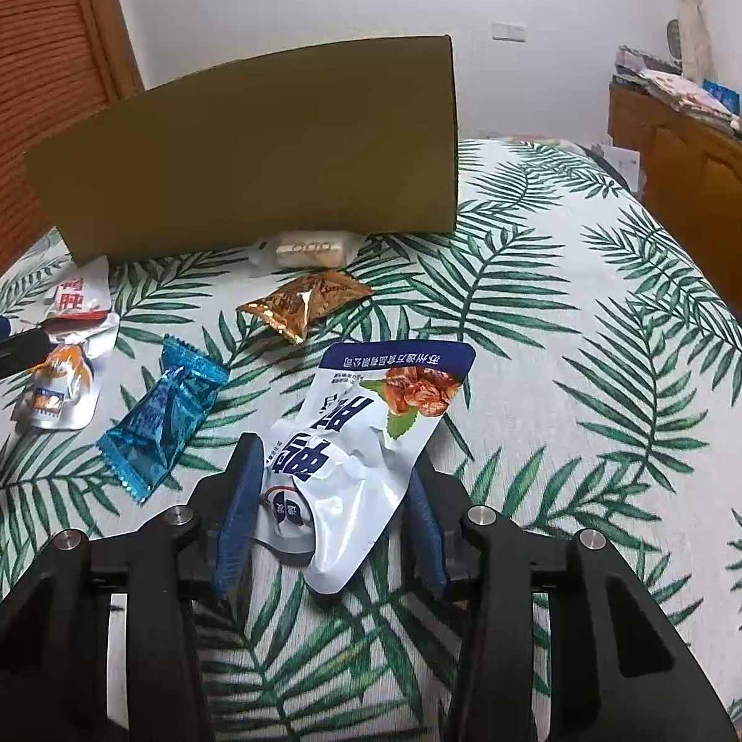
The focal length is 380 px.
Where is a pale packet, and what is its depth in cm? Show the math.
Location: (307, 250)
Opposite edges: (247, 254), (362, 246)
Apparent size = sqrt((362 - 247)**2 + (254 - 246)**2) = 115 px
Real size ~ 7.0 cm
Distance = focal length * real size / apparent size = 380 * 7.0 / 115 = 23.1 cm
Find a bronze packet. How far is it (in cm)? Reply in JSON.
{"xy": [307, 300], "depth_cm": 17.0}
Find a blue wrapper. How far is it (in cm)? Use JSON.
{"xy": [164, 412], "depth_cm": 14.1}
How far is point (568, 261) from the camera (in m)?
0.192
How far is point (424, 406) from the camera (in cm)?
11.2
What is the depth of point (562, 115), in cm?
151.2
